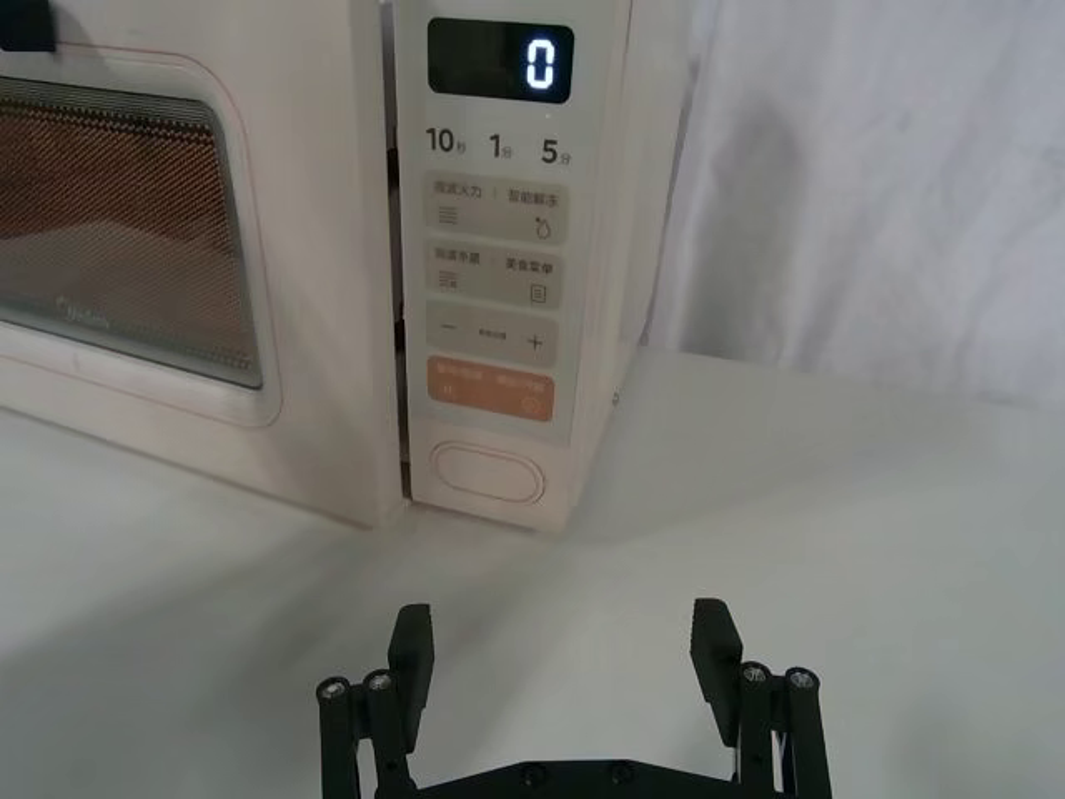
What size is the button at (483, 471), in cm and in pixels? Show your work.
True size: about 5.7 cm
Endpoints: (431, 461), (545, 485)
Size in pixels = sqrt((545 - 431)^2 + (485 - 461)^2) = 116 px
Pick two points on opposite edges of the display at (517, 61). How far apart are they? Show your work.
True size: about 5.1 cm
Endpoints: (430, 55), (571, 65)
Size in pixels = sqrt((571 - 430)^2 + (65 - 55)^2) = 141 px
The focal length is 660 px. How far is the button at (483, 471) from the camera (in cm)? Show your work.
Distance = focal length * true size / size in pixels = 660 * 5.7 / 116 = 32.4 cm
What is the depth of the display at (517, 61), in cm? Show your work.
Distance = focal length * true size / size in pixels = 660 * 5.1 / 141 = 23.9 cm
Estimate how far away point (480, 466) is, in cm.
31.5
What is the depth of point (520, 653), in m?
0.278
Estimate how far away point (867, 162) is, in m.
0.513
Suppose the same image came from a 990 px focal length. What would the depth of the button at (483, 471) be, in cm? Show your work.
Distance = focal length * true size / size in pixels = 990 * 5.7 / 116 = 48.6 cm
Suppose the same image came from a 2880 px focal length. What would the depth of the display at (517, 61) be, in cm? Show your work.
Distance = focal length * true size / size in pixels = 2880 * 5.1 / 141 = 104.2 cm
